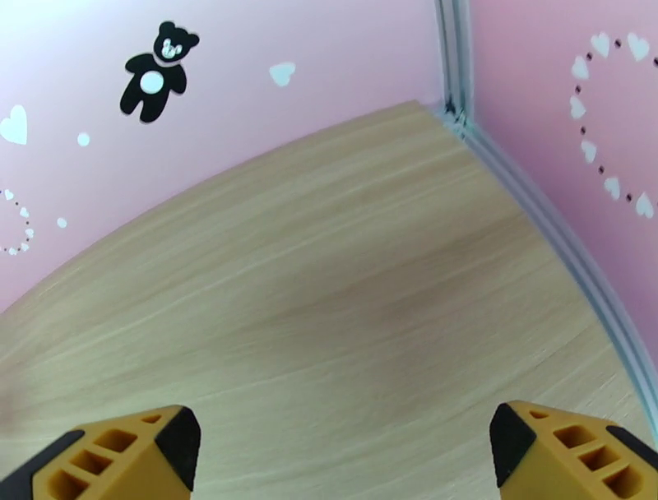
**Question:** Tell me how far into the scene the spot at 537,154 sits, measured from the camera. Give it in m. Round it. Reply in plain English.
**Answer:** 0.36 metres from the camera.

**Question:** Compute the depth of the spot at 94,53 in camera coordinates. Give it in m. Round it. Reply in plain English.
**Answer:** It's about 0.29 metres away.

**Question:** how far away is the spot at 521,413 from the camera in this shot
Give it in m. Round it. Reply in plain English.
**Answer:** 0.08 metres from the camera.

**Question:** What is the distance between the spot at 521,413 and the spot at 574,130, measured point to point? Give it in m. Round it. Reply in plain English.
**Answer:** They're about 0.33 metres apart.

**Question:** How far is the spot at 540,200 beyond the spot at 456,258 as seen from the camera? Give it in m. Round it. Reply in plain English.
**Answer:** 0.07 metres, approximately.

